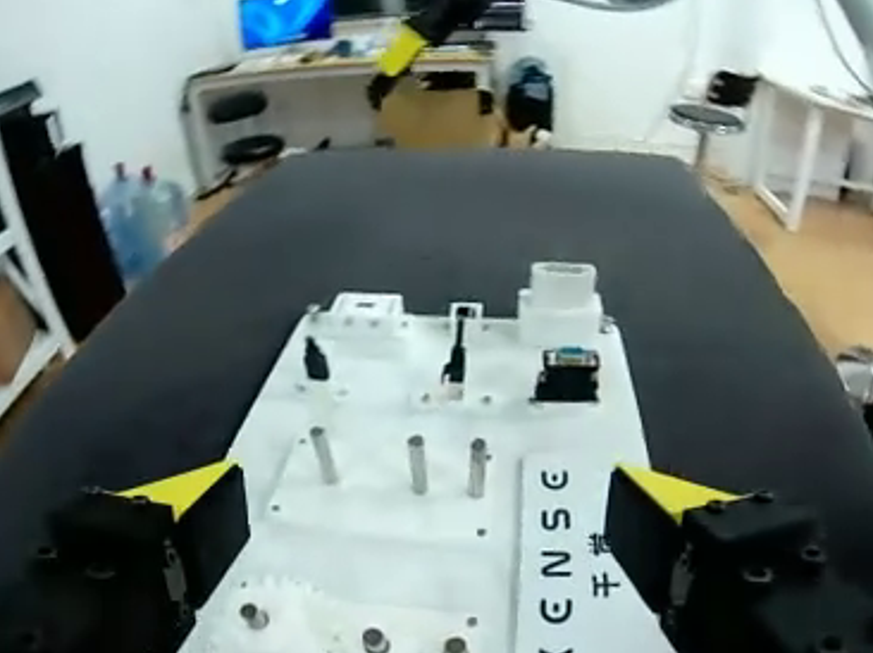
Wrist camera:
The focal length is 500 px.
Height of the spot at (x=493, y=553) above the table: 0.0 cm
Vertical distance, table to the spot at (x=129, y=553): 16.4 cm
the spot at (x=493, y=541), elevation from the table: 0.0 cm
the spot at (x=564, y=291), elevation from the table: 4.7 cm
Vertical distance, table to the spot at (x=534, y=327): 1.8 cm
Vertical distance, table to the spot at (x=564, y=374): 3.5 cm
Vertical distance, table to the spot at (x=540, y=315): 2.9 cm
